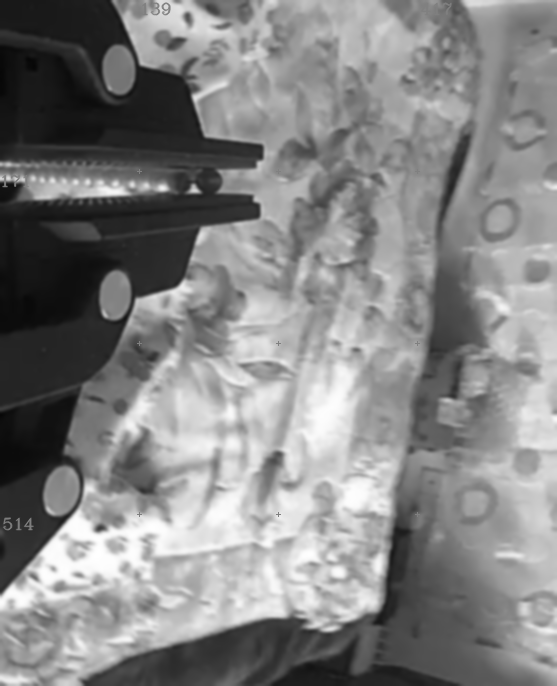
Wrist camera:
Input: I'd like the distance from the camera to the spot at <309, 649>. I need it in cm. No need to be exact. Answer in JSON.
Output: {"answer_cm": 122}
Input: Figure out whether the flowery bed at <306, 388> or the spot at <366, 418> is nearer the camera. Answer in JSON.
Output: {"answer": "flowery bed at <306, 388>"}
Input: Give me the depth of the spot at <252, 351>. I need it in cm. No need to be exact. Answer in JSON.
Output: {"answer_cm": 95}
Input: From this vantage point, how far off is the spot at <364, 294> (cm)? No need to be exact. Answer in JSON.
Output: {"answer_cm": 119}
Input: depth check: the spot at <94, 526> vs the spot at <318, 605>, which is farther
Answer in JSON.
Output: {"answer": "spot at <318, 605>"}
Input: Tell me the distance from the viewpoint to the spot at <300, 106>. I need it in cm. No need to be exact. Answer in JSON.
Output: {"answer_cm": 93}
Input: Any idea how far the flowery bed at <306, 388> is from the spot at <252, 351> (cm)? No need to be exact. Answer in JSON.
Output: {"answer_cm": 17}
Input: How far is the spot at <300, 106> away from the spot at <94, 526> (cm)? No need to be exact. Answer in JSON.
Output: {"answer_cm": 68}
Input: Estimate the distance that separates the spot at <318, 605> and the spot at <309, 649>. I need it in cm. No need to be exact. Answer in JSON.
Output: {"answer_cm": 12}
